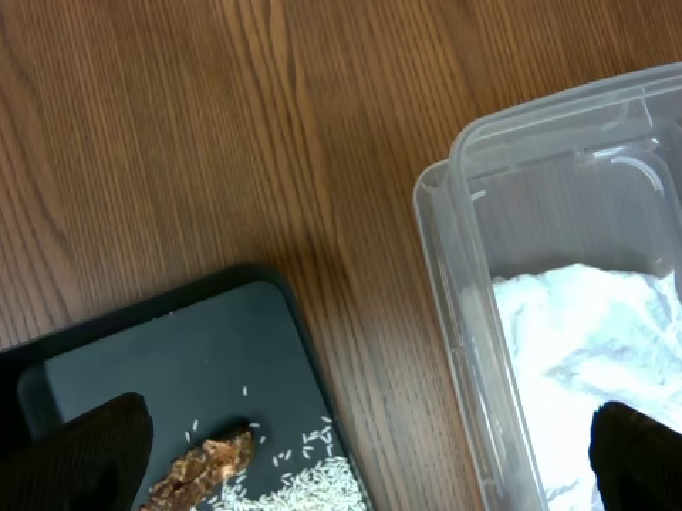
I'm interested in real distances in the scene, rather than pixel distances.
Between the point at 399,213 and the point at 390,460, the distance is 0.156 m.
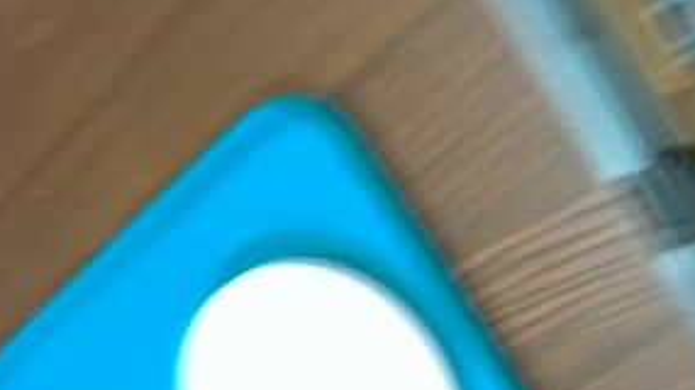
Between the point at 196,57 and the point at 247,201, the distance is 0.090 m.
